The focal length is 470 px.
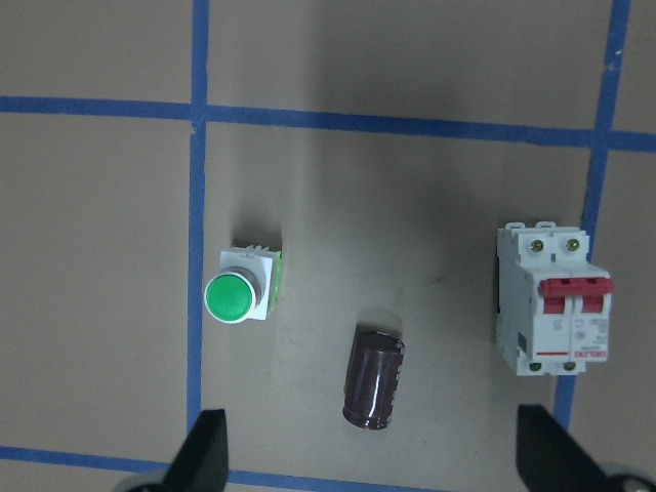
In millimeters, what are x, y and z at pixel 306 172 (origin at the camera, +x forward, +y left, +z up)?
(286, 15, 44)

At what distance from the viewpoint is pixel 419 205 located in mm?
284

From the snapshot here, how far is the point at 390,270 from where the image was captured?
29.1 centimetres

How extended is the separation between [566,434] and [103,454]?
0.312m

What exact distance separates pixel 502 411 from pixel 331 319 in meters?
0.123

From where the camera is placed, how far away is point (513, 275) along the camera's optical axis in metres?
0.255

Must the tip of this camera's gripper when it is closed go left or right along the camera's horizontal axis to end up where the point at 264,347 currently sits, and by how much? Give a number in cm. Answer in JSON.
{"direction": "left", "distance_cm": 5.5}

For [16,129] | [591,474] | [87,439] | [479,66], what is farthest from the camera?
[87,439]

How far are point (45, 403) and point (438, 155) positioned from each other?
0.307 meters

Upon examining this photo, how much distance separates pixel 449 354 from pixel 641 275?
0.122m

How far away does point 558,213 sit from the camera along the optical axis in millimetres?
279

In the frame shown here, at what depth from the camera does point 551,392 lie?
29.5cm

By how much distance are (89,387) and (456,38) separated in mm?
320

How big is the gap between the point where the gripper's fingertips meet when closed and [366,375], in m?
0.118

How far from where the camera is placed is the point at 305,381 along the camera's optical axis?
30.7 centimetres

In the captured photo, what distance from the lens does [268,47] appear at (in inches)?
10.87

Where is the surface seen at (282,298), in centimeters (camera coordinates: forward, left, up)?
(29.9, 3.2, -3.4)

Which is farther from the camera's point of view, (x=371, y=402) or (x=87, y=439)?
(x=87, y=439)

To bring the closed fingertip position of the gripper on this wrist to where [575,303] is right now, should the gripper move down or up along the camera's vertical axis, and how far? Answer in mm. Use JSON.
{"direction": "up", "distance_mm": 31}

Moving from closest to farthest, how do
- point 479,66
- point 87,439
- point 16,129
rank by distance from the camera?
point 479,66, point 16,129, point 87,439

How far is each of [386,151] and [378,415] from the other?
156 millimetres

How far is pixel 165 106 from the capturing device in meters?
0.285

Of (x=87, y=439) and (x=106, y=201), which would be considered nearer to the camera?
(x=106, y=201)

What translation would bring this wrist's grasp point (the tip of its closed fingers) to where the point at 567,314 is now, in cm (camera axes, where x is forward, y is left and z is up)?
(6.2, -9.8, 2.6)

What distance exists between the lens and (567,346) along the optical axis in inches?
8.83

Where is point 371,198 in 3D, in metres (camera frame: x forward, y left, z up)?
(0.286, -0.024, 0.028)

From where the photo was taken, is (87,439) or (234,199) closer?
(234,199)
